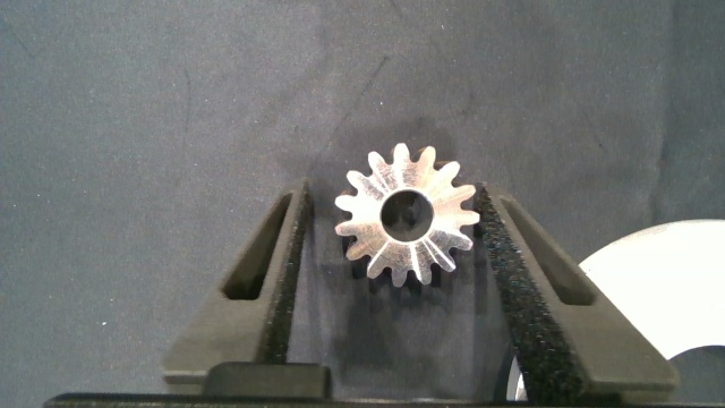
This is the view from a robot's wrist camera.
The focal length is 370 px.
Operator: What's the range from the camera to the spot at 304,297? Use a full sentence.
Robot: The camera depth at the spot at 304,297 is 5.4 inches.
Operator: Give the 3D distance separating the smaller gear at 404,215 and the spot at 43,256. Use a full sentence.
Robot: The actual distance between the smaller gear at 404,215 and the spot at 43,256 is close to 5.3 inches.
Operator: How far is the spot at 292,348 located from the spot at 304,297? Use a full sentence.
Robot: The spot at 292,348 and the spot at 304,297 are 0.8 inches apart.
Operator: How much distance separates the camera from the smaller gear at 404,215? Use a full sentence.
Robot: The distance from the camera to the smaller gear at 404,215 comes out to 5.1 inches.
